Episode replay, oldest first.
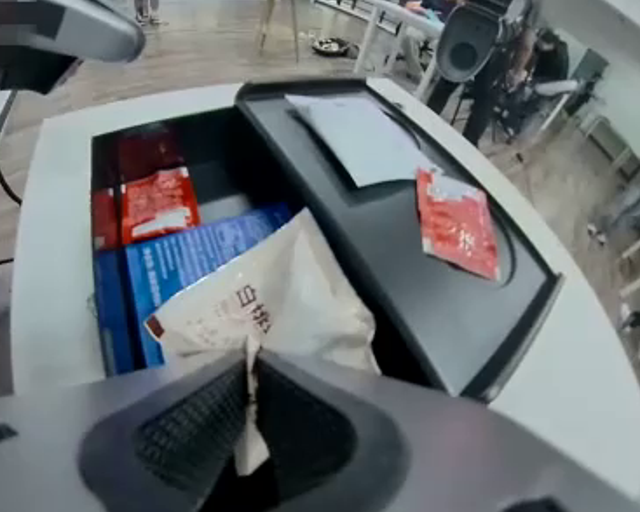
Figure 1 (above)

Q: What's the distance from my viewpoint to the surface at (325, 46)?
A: 2.4 m.
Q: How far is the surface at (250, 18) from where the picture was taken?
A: 2.7 m.
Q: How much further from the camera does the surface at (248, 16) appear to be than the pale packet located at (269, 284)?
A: 2.6 m.
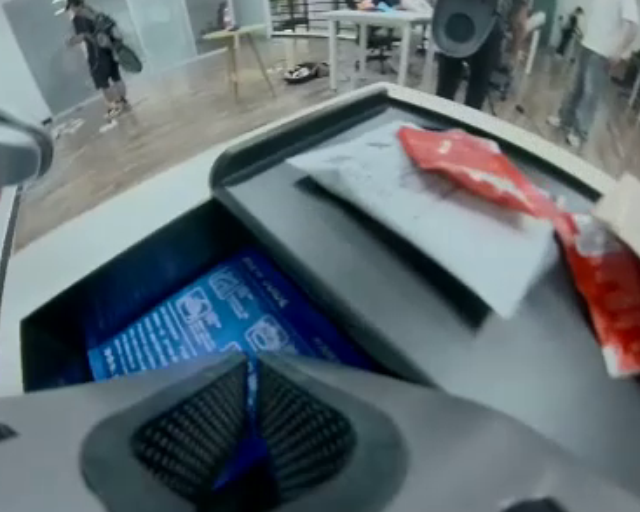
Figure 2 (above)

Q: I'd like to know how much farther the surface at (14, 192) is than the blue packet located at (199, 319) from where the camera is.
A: 1.2 m.
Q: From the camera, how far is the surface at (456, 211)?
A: 0.1 m.
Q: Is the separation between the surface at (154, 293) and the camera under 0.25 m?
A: Yep.
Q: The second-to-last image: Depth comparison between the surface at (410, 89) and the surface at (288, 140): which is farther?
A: The surface at (410, 89).
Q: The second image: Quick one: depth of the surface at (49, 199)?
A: 1.4 m.
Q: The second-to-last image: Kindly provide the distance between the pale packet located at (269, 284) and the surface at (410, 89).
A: 3.1 m.
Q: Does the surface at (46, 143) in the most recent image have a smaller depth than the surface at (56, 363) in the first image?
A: Yep.
